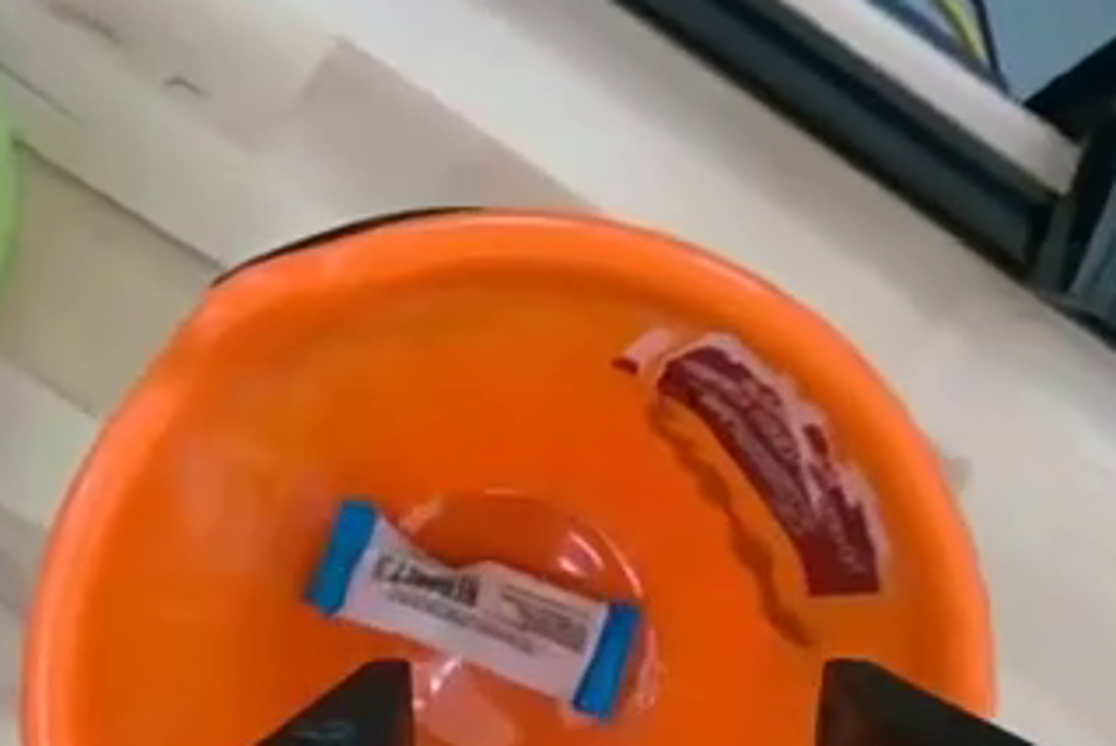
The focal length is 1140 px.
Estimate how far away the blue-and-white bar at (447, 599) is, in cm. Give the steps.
Actual size ≈ 9.3 cm
Opposite edges: (319, 551), (636, 671)
Size in the image = √((636 - 319)² + (671 - 551)²) = 339 px
Depth = focal length · actual size / size in the image = 1140 · 9.3 / 339 = 31.3 cm
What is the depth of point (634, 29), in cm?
33.1
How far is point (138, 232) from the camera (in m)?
0.326
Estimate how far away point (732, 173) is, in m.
0.331
